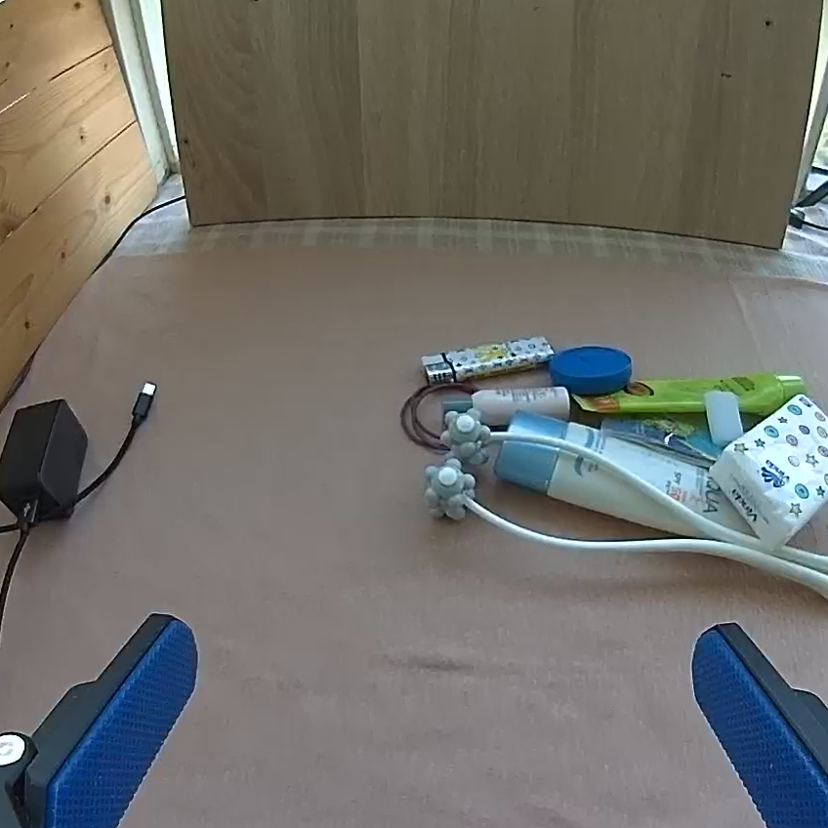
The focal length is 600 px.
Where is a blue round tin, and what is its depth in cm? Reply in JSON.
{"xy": [590, 367], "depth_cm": 34.7}
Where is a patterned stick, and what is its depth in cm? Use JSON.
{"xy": [490, 357], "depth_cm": 36.7}
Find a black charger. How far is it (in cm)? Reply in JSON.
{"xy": [40, 460], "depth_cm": 28.5}
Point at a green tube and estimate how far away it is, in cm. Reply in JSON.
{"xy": [710, 392], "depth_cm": 31.3}
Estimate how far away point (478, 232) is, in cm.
48.1
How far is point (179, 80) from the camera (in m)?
0.419
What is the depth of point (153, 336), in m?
0.410
